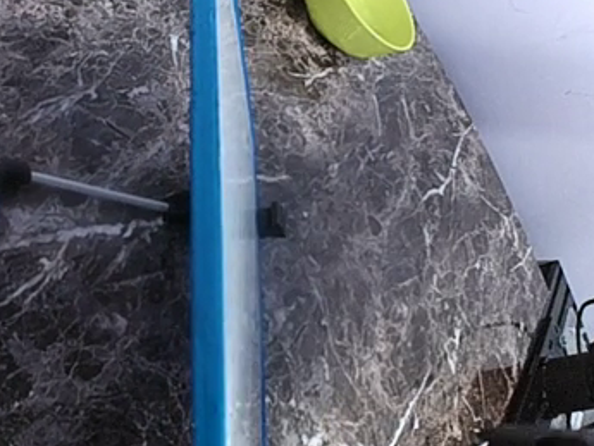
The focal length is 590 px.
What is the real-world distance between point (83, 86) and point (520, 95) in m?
0.573

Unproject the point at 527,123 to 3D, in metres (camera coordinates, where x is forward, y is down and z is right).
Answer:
(0.709, -0.124, 0.296)

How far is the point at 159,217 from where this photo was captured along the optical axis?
31.0 cm

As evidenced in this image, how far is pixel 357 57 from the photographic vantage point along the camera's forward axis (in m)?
0.490

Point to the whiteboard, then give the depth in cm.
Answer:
(210, 157), 11.2 cm

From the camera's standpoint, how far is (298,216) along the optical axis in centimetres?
39.3

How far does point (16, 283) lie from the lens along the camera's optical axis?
24.0 cm

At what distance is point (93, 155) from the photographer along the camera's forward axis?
0.949 ft

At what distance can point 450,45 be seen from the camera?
0.722 meters

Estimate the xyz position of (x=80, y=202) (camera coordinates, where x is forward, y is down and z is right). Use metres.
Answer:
(0.276, -0.010, -0.106)

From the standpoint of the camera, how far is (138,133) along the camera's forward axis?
31.5 centimetres

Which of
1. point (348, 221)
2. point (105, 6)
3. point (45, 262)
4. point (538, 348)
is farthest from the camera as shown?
point (538, 348)

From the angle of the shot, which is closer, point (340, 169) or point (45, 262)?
point (45, 262)

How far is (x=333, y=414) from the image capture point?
14.33 inches

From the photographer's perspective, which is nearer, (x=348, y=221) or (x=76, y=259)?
(x=76, y=259)

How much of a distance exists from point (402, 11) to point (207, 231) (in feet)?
1.516

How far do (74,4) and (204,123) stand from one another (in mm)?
243

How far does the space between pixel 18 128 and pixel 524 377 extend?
0.542 metres
